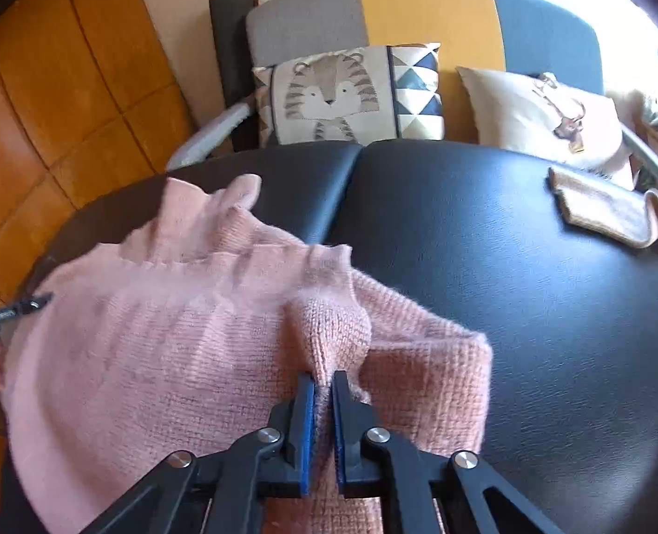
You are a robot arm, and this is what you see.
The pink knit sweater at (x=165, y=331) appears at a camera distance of 168 millimetres.
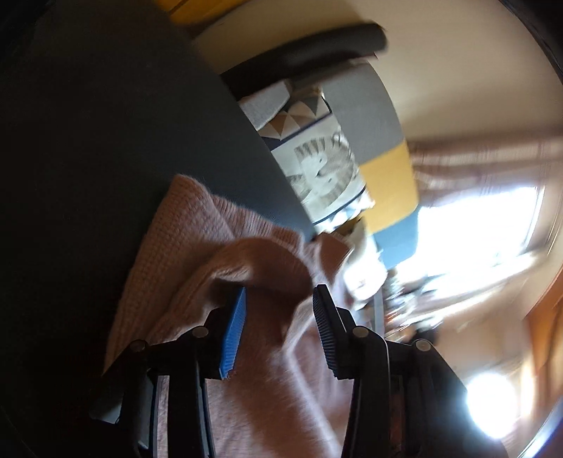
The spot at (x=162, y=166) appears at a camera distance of 123 millimetres.
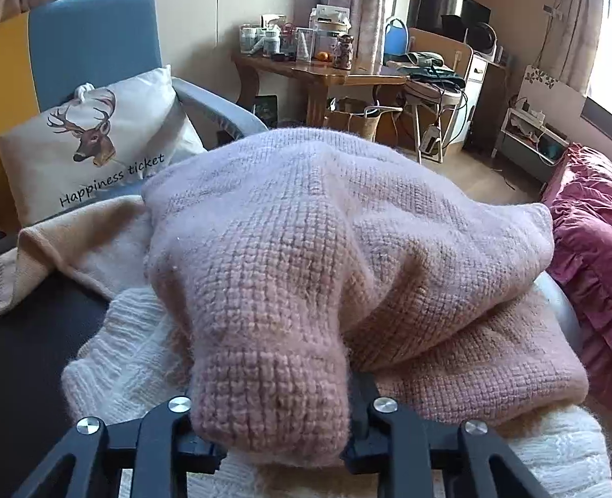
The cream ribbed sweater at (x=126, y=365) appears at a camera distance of 152 millimetres.
